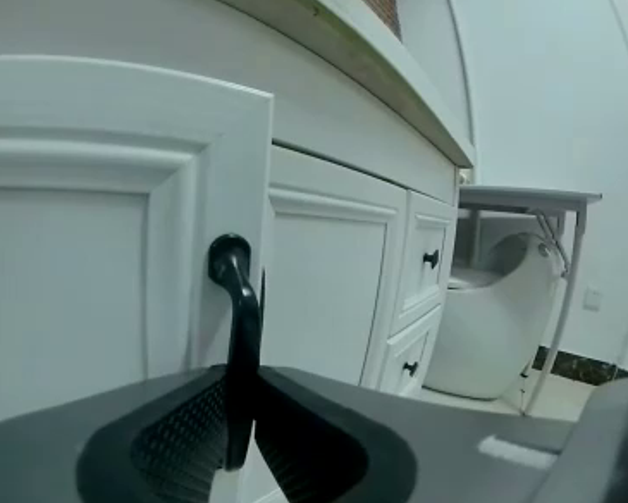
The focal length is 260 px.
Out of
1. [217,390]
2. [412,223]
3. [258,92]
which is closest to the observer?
[217,390]

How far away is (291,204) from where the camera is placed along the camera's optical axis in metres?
0.20

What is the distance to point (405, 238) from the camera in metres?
0.39

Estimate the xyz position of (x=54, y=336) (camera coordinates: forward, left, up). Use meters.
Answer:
(0.098, 0.146, -0.053)

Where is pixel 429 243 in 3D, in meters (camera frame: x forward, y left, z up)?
(0.492, -0.217, 0.014)

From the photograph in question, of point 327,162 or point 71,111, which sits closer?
point 71,111

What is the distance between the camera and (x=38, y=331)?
0.301ft

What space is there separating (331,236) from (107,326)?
200mm

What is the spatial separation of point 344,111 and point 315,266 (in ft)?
0.50

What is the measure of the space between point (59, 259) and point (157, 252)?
5.8 centimetres

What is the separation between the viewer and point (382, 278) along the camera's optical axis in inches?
13.91

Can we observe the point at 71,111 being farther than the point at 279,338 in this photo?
No

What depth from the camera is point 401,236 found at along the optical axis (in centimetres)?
37.4

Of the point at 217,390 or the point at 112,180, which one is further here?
the point at 112,180

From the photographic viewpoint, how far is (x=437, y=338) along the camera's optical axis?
90.8 centimetres

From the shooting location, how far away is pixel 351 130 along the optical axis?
0.25 m

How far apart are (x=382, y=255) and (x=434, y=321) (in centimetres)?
36.5

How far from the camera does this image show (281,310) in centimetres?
21.7

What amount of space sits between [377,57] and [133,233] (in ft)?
0.82

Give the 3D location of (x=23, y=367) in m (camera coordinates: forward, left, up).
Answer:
(0.084, 0.163, -0.073)

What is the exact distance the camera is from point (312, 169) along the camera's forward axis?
216 mm

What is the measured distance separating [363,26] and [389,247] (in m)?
0.25

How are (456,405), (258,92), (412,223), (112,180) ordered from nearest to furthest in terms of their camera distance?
(112,180) → (258,92) → (412,223) → (456,405)
